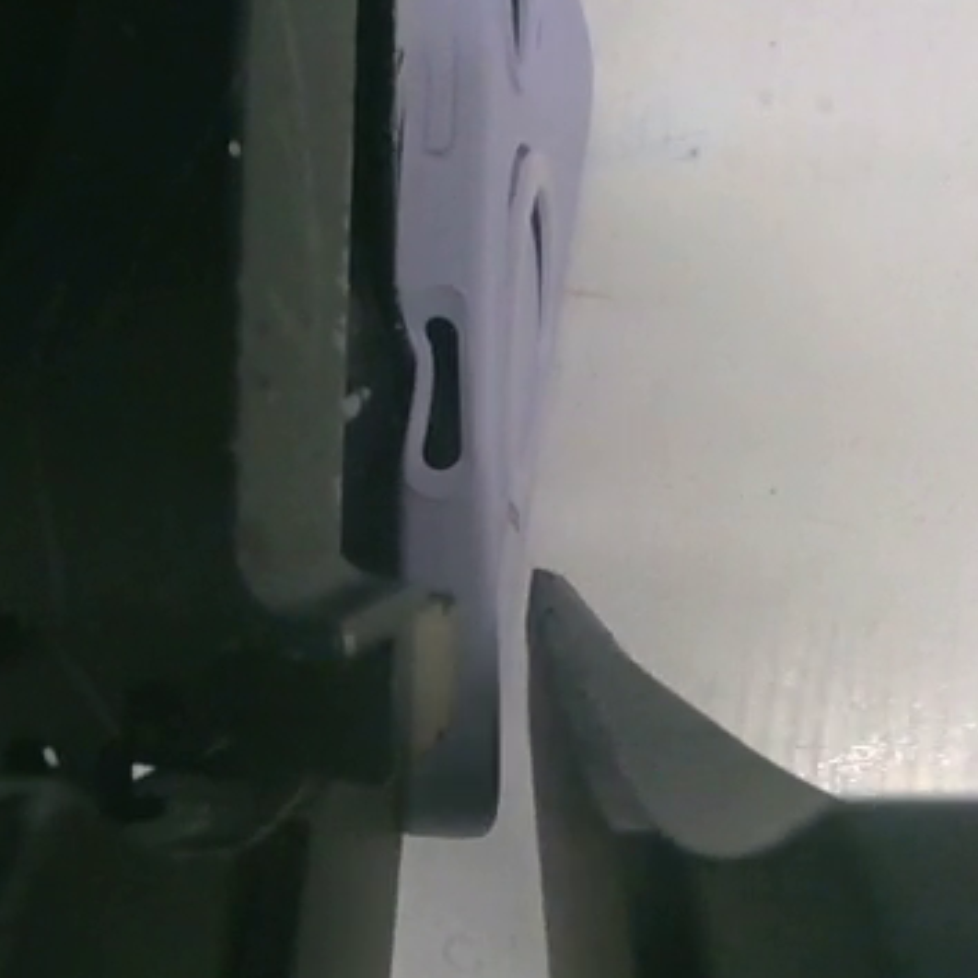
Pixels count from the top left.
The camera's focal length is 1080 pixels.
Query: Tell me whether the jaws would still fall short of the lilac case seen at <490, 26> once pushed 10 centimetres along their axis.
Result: no
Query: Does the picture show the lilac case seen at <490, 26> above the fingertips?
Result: yes
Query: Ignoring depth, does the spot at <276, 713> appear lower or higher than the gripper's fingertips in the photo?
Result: lower
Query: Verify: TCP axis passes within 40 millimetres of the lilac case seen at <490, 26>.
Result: no
